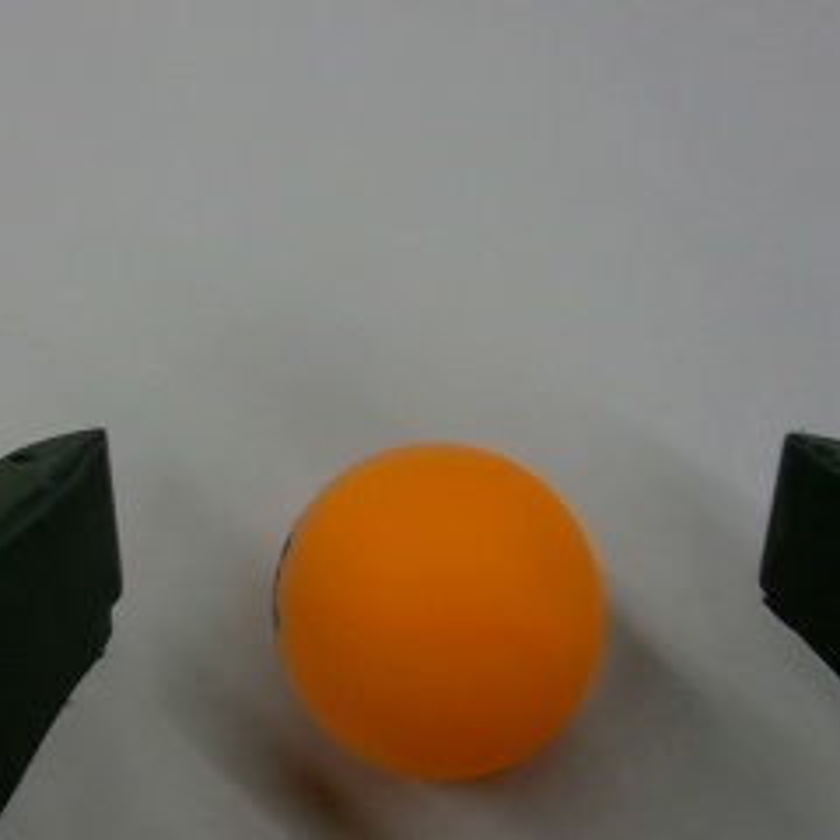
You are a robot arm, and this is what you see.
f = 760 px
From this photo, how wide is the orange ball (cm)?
3.8
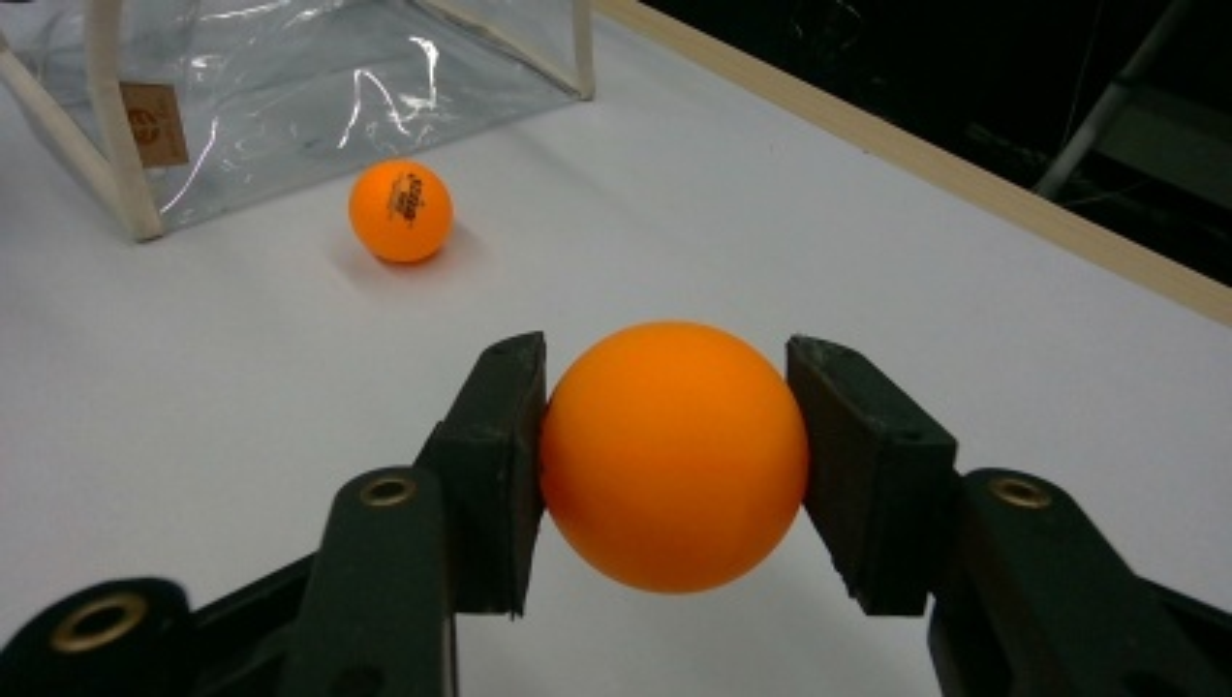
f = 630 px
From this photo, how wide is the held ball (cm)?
3.6
